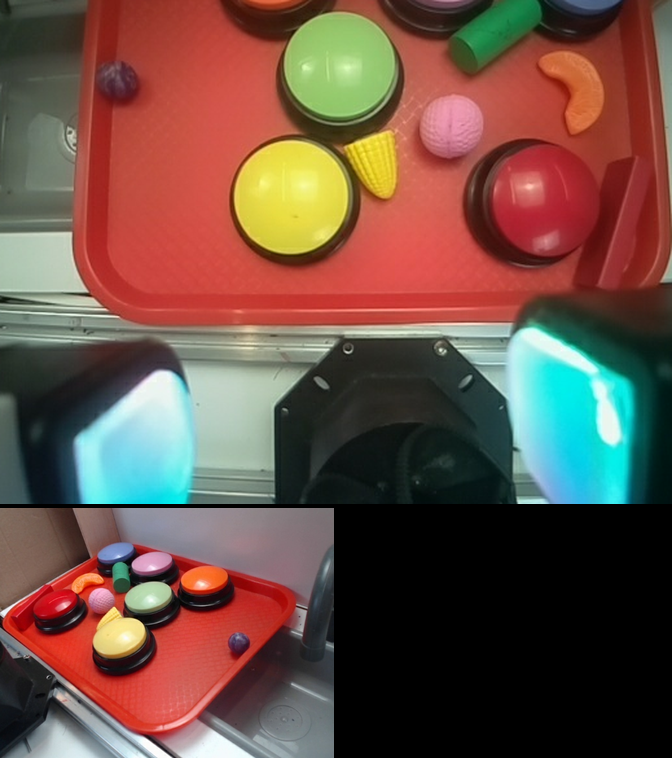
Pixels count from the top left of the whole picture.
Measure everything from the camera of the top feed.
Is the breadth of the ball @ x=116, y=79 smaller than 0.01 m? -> nope
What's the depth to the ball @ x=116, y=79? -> 276 mm
